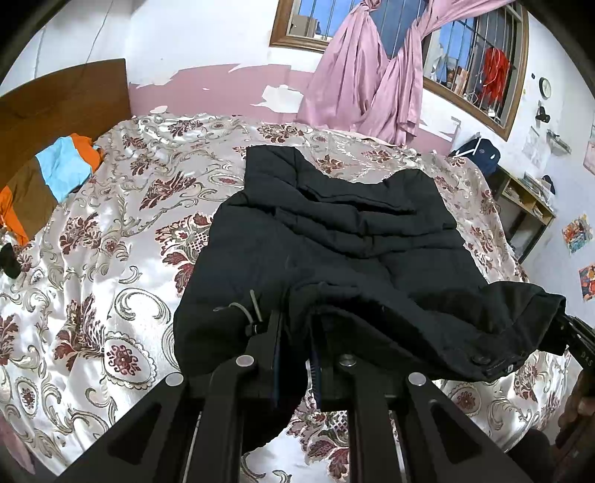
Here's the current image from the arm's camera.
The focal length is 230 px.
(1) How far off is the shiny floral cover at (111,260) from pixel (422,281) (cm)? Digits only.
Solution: 51.5
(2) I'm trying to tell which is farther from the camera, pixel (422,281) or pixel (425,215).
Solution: pixel (425,215)
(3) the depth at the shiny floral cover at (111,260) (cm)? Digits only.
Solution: 29.2
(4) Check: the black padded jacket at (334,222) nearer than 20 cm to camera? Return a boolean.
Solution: False
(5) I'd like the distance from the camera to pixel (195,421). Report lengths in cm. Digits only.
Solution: 6.0
